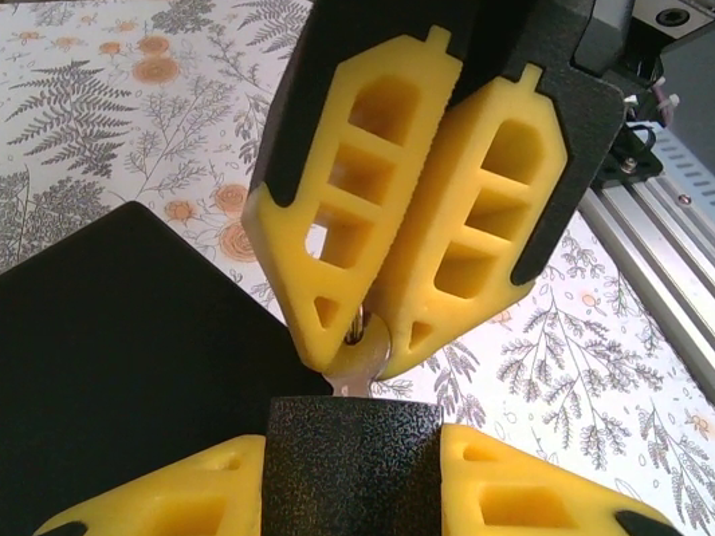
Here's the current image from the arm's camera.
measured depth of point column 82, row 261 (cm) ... 12.3
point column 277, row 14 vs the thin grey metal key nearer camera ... thin grey metal key
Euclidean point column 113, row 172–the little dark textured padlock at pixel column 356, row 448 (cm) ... 36.6
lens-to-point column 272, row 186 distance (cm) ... 8.8
